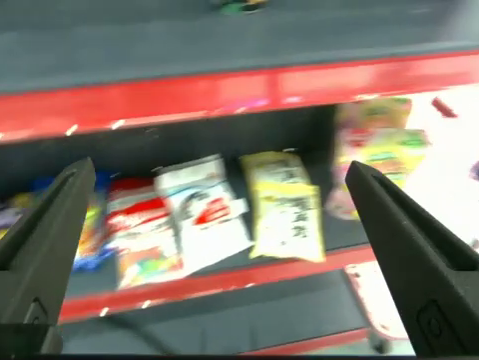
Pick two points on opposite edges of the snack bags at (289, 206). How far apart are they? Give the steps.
Physical size ≈ 14.6 cm
Edge pixels: (253, 210), (320, 203)
Size in the image = √((320 - 253)² + (210 - 203)²) = 67 px
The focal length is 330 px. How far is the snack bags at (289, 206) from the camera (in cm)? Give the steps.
Distance from the camera = focal length · physical size / size in the image = 330 · 14.6 / 67 = 71.9 cm
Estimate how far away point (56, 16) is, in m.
0.43
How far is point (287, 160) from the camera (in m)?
0.80
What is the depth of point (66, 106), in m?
0.31
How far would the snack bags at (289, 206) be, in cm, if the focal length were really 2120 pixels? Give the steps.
Distance from the camera = focal length · physical size / size in the image = 2120 · 14.6 / 67 = 462.0 cm
